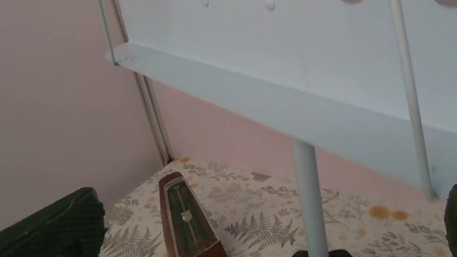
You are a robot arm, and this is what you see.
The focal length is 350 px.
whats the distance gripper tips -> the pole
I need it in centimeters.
It's 20 centimetres.
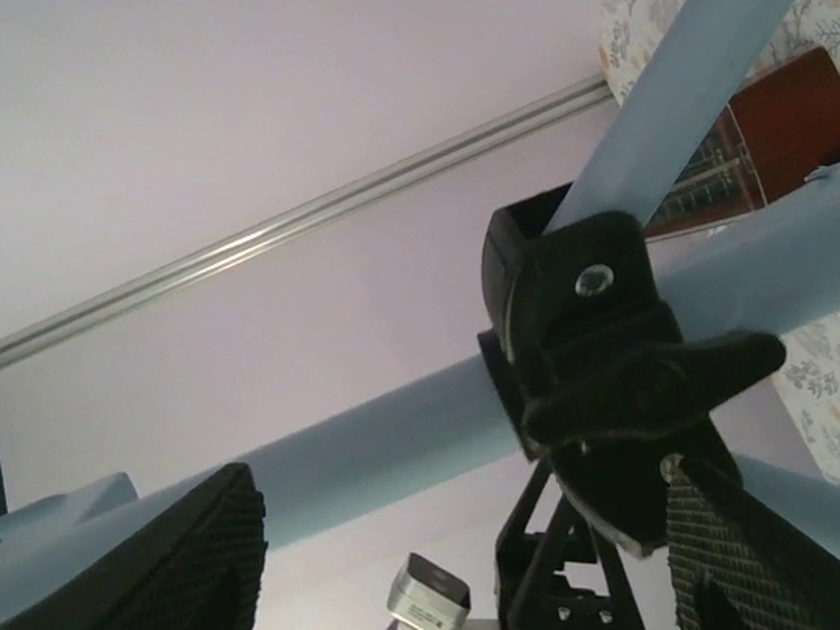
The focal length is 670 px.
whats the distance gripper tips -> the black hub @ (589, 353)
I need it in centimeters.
It's 3 centimetres.
